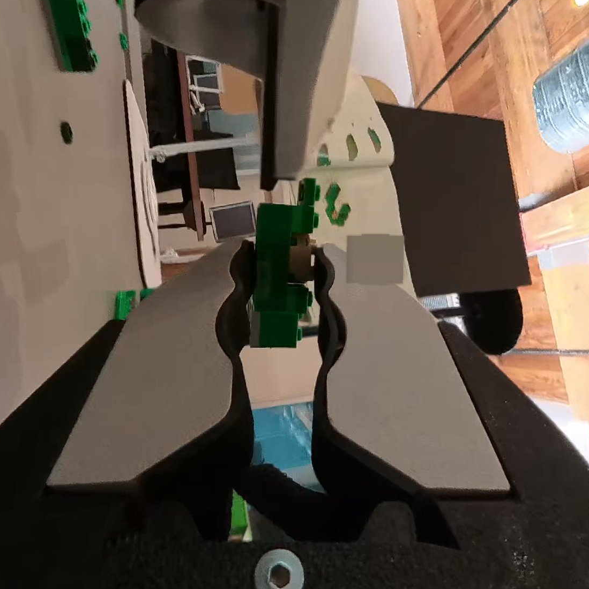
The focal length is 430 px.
The Euclidean distance from the surface at (422, 112) to the surface at (356, 412) measures 67.7cm.
Out of the surface at (329, 349) and the surface at (74, 548), closest to the camera is the surface at (74, 548).
Measured from the camera, the surface at (356, 412) is 7.5cm away.
The surface at (421, 477) lies at a distance from the surface at (329, 349) of about 4.2cm.
The range from the camera to the surface at (110, 314) is 27.7cm.
The z-distance from the camera to the surface at (421, 477) is 6.6cm.
